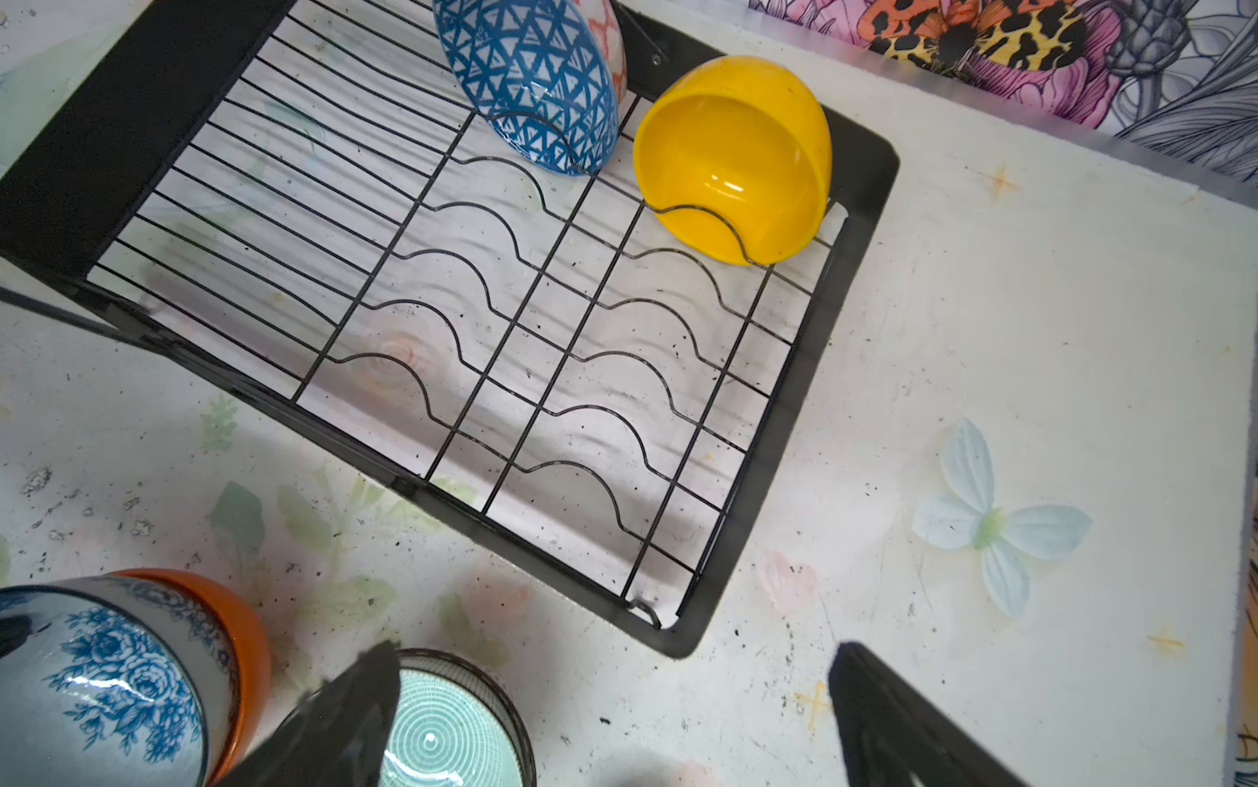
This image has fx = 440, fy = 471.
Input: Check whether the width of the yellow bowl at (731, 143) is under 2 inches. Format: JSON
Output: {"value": false}
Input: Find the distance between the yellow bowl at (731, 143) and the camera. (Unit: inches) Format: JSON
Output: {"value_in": 10.0}
